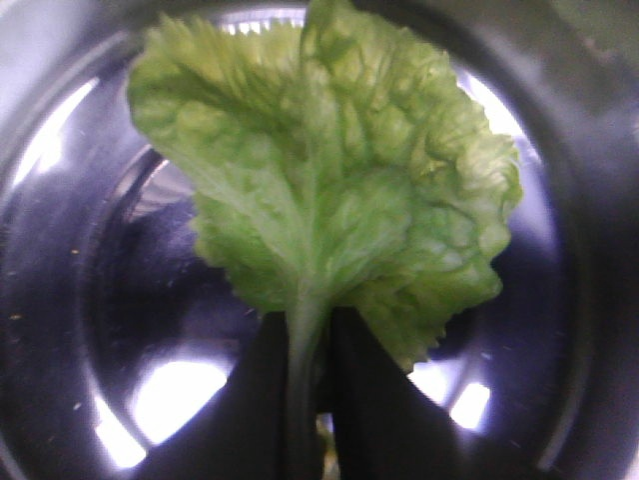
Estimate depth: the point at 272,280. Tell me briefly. Estimated at 0.120m.
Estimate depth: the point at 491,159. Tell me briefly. Estimated at 0.118m.
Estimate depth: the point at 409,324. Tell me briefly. Estimated at 0.122m.
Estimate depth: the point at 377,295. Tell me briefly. Estimated at 0.119m.
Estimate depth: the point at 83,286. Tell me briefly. Estimated at 0.148m.
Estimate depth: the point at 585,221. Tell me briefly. Estimated at 0.137m.
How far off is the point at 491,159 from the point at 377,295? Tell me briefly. Approximately 0.042m.
